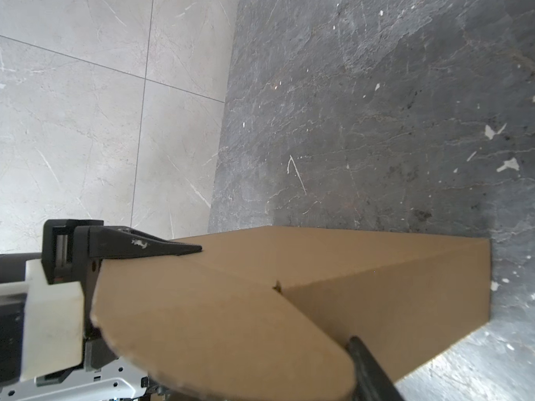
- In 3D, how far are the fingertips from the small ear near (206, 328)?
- approximately 3.4 centimetres
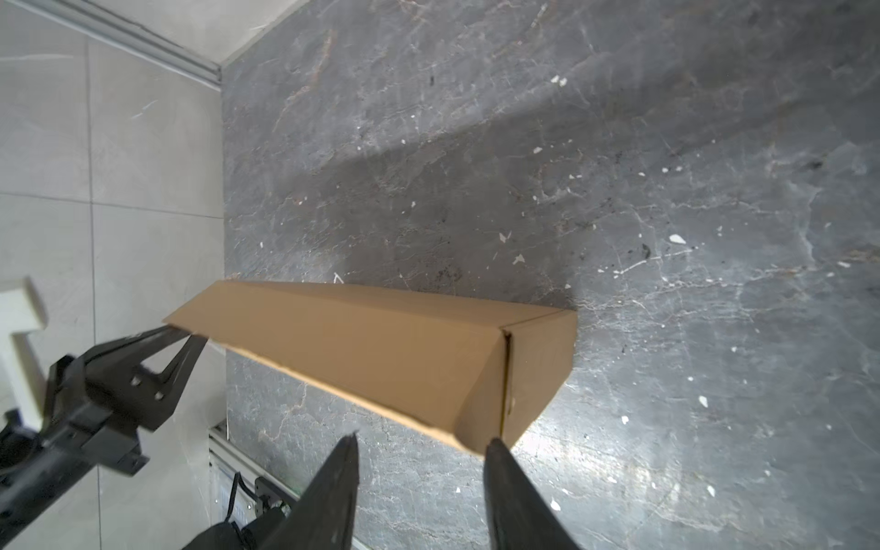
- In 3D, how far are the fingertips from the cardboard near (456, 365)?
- approximately 3.3 centimetres
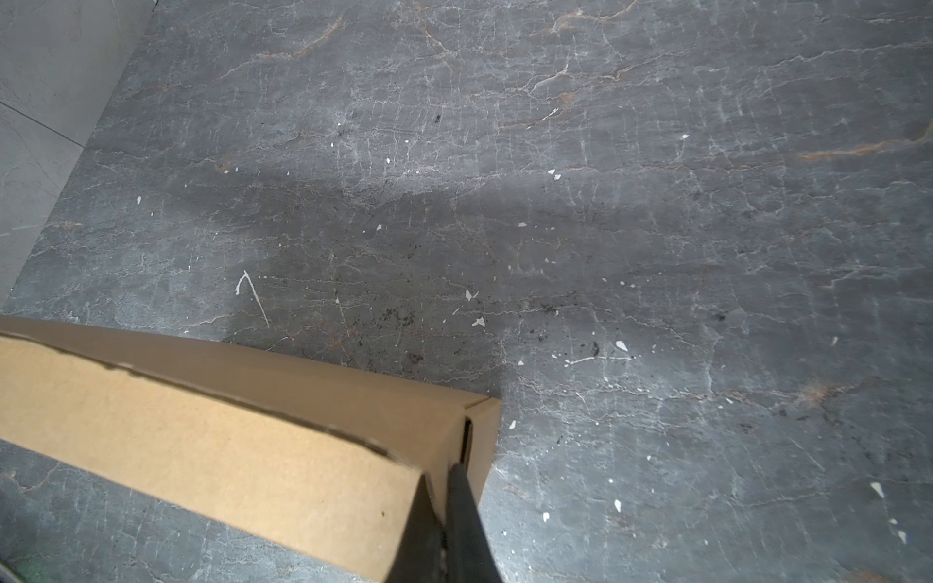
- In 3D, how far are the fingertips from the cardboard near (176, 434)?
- approximately 7.8 centimetres
